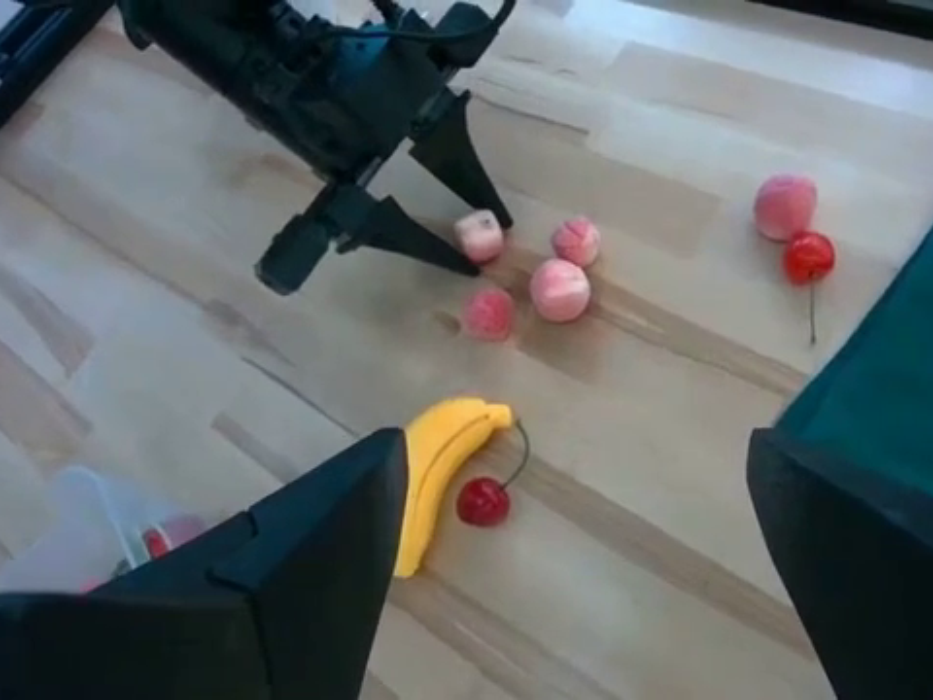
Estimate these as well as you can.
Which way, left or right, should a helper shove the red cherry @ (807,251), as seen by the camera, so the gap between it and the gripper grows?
Right.

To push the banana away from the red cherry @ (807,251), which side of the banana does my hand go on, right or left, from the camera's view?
Right.

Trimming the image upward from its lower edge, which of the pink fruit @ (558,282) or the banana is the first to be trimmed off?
The banana.

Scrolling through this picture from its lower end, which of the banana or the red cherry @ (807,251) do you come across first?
The banana.

